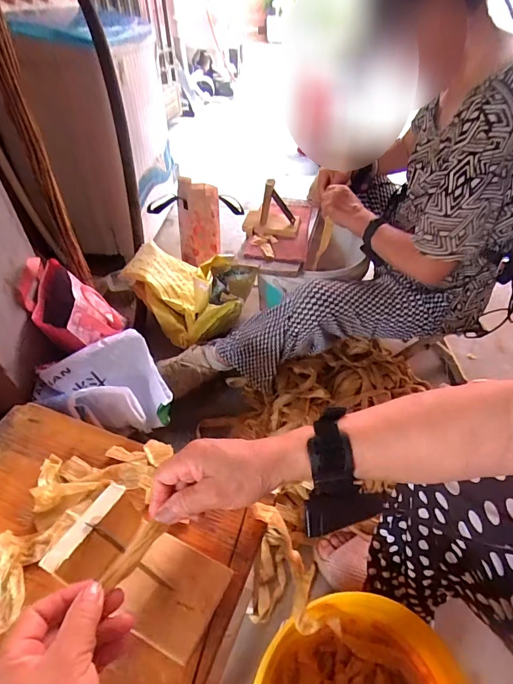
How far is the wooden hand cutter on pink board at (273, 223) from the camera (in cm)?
101.0
